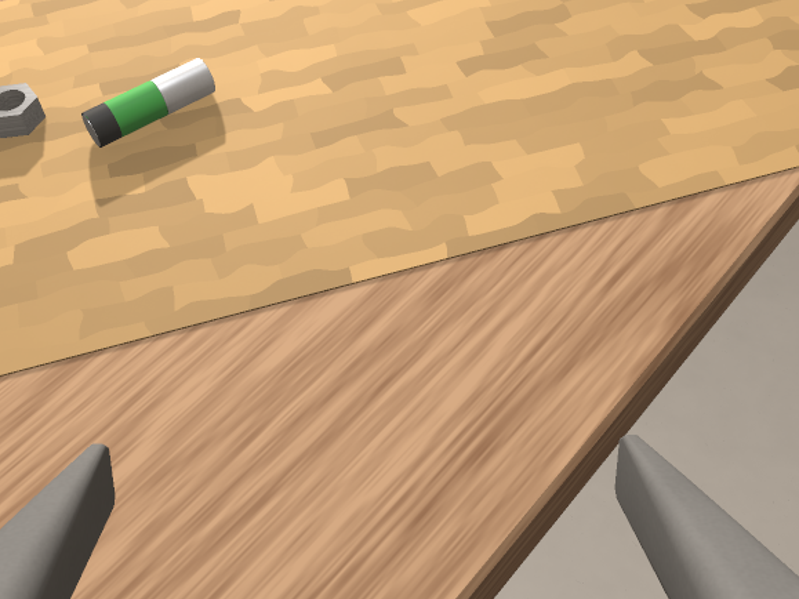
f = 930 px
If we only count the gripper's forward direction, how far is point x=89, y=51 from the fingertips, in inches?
10.3 in
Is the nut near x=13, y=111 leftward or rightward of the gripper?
Left
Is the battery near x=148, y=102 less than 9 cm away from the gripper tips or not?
No
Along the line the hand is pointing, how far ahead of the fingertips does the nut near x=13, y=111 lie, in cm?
21.4 cm
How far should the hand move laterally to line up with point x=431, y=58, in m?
Right: 0.029 m
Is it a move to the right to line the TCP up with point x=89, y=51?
No
